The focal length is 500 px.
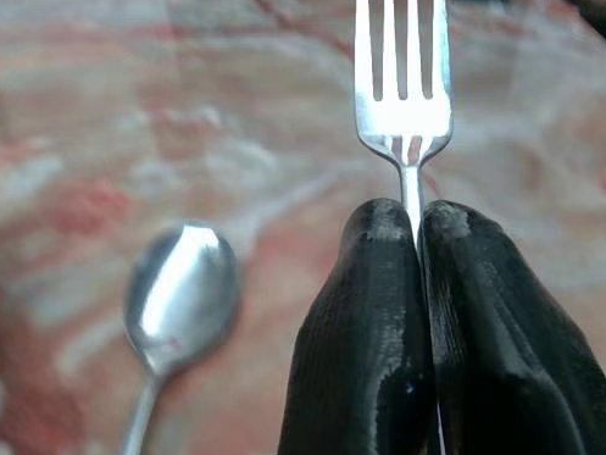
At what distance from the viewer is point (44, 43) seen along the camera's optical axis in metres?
0.430

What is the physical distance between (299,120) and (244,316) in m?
0.163

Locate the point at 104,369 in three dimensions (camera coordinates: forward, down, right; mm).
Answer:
(168, 47, -66)

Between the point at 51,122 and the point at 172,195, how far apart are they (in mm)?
121

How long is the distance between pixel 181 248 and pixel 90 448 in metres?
0.073

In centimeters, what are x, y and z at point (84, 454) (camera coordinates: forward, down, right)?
(14.5, 6.6, -6.3)

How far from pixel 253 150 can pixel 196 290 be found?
0.402ft

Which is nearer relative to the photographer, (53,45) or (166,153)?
(166,153)

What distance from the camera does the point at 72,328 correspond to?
7.19 inches

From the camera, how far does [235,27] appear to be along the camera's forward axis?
46.2 centimetres

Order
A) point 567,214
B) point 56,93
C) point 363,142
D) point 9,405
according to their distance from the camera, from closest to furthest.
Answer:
point 363,142 < point 9,405 < point 567,214 < point 56,93

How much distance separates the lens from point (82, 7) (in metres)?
0.516

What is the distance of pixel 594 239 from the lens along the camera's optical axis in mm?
211

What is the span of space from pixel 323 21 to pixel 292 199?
300 millimetres

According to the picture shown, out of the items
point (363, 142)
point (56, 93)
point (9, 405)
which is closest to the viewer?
point (363, 142)

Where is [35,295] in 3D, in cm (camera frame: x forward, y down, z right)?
(19.7, 2.6, -10.3)

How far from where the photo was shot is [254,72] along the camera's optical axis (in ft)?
1.230

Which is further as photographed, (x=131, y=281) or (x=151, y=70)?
(x=151, y=70)

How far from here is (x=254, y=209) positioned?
9.36 inches

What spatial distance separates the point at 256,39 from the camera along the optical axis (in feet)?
1.431

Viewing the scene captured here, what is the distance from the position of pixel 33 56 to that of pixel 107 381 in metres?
0.339

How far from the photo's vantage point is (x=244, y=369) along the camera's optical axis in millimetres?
166

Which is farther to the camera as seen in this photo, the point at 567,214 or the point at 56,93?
the point at 56,93
